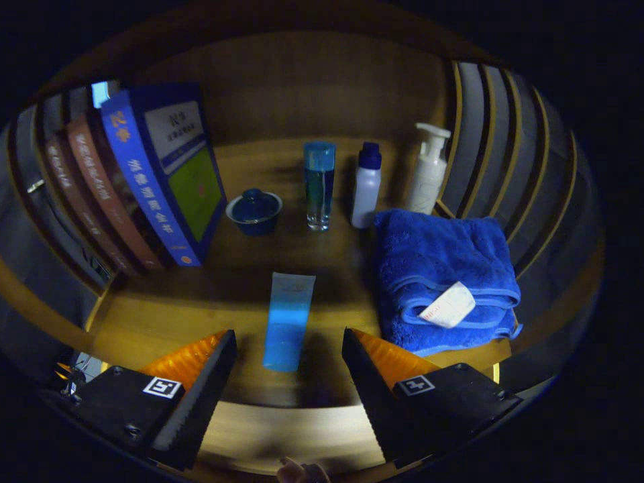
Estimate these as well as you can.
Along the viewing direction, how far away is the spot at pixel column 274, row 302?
roughly 238 mm
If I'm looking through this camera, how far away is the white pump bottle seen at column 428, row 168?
roughly 253 mm
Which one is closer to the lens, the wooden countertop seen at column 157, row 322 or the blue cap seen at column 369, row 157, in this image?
the wooden countertop
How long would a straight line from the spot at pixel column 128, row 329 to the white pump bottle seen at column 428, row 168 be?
roughly 465 mm
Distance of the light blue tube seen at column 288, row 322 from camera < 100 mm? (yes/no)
no
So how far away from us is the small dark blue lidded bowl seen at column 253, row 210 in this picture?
roughly 303 mm
